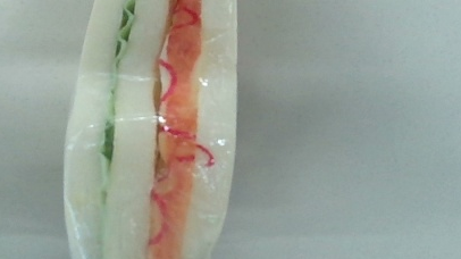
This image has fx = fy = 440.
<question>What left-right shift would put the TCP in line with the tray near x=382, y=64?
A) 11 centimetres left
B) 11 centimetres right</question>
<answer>B</answer>
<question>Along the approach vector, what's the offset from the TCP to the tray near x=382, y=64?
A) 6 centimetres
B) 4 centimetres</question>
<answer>A</answer>
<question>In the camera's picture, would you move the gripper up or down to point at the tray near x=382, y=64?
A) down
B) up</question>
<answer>B</answer>
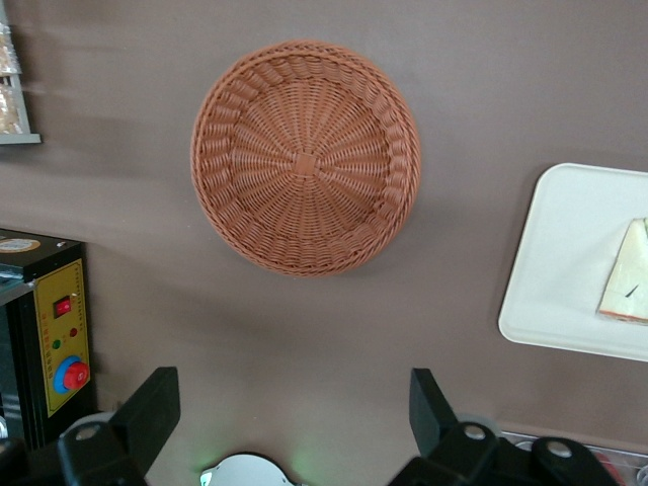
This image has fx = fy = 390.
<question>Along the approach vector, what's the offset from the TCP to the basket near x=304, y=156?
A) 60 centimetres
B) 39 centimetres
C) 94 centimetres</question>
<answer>B</answer>
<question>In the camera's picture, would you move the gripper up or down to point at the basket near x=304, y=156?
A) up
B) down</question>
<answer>A</answer>
